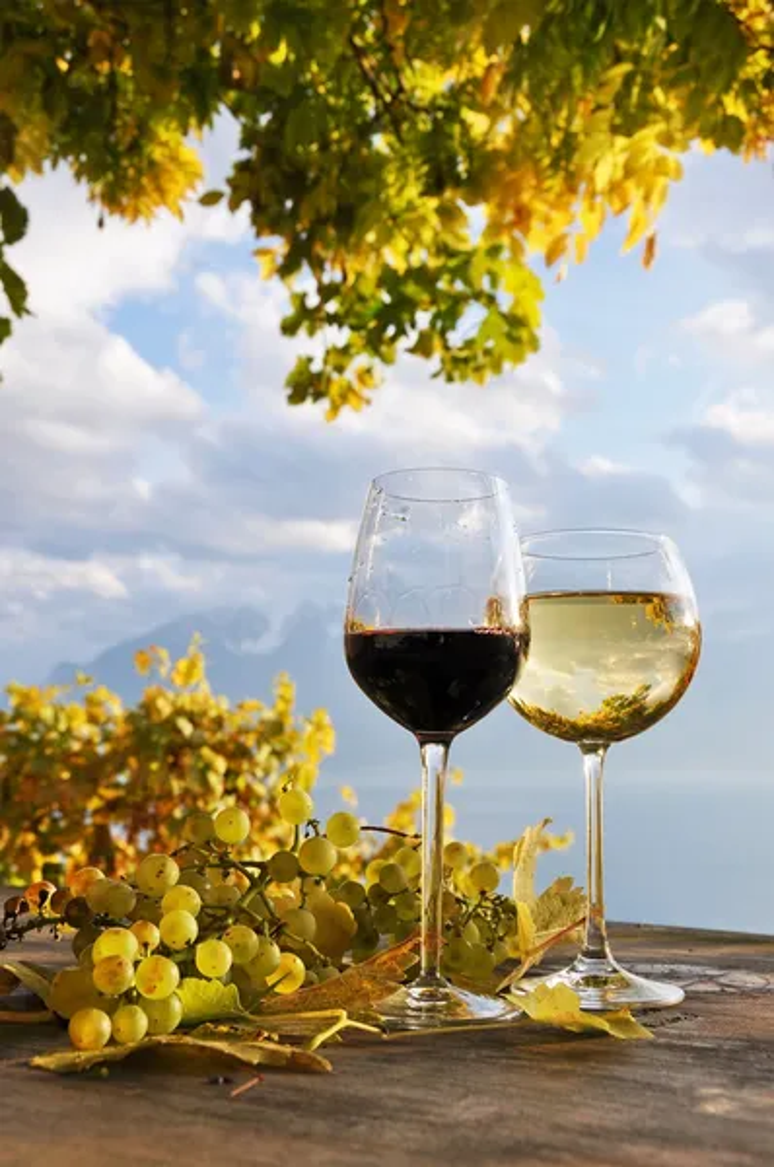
Report the depth difference of the point at (337, 835) with respect to the autumn leaf at (189, 1049). I need it in cm. 13.9
So how far away from us is the glass stem at (432, 860) in this picture in cm? 80.1
Depth reading at the white wine at (605, 662) in cm? 88.9
